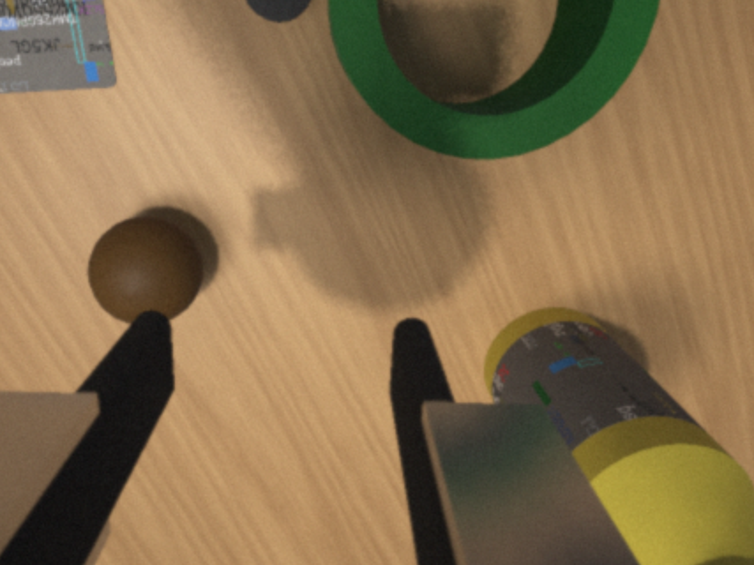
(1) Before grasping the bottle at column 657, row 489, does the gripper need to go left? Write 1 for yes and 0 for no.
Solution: 0
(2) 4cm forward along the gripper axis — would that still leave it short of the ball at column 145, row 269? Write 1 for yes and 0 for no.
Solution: 1
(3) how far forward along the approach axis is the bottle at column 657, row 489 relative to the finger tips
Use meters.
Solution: About 0.028m.
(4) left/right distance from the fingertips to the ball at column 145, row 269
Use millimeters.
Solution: Should be 59mm left.
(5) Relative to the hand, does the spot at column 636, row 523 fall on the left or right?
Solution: I'm going with right.
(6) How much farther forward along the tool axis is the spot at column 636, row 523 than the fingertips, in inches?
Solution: About 0.9in, forward only.
